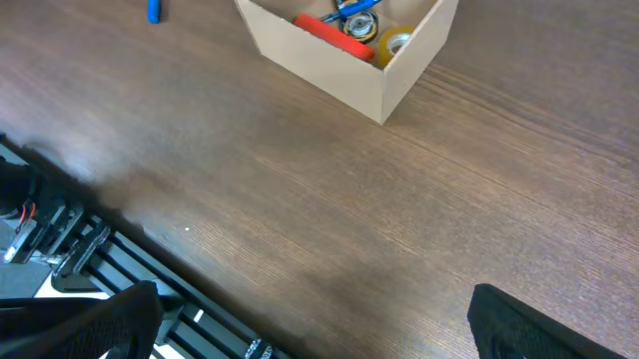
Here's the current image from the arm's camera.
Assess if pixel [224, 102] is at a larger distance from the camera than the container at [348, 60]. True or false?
True.
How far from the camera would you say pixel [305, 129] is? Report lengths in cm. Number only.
38.9
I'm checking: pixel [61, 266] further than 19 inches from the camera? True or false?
False.
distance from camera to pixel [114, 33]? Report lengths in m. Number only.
0.494
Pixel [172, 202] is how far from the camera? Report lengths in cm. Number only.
39.1
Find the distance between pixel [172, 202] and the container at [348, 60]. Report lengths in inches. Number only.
10.4
